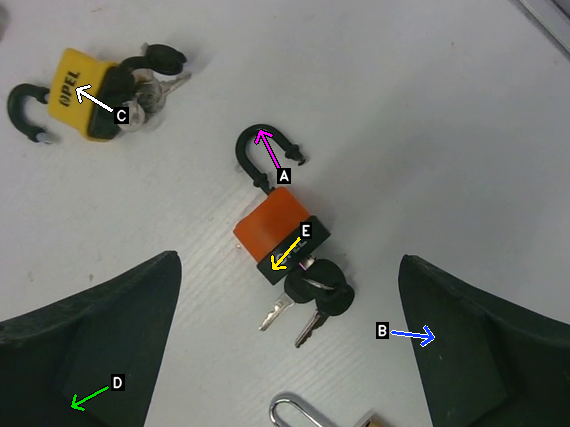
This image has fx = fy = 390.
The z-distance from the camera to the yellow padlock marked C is 229 millimetres.
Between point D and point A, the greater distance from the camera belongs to point A.
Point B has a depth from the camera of 111 millimetres.
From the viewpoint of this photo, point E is 226 millimetres away.
